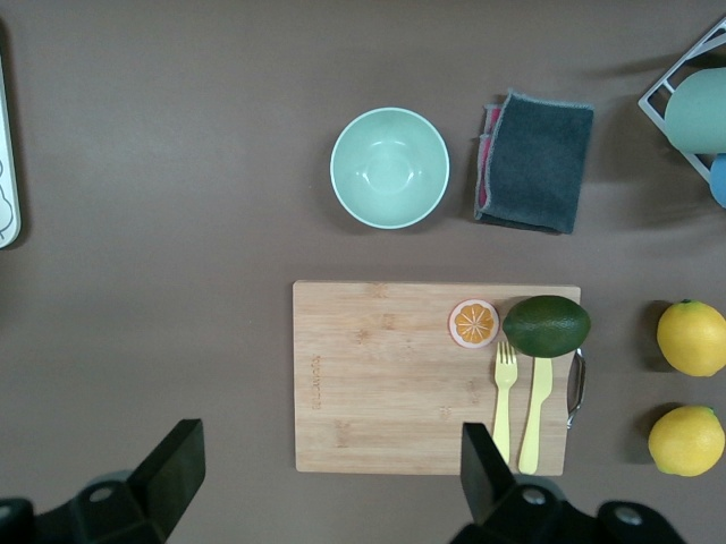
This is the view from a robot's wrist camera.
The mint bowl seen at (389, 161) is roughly 12.0 cm across.
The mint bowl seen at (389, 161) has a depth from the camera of 47.9 cm.
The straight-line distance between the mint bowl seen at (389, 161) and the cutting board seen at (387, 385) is 25.9 cm.
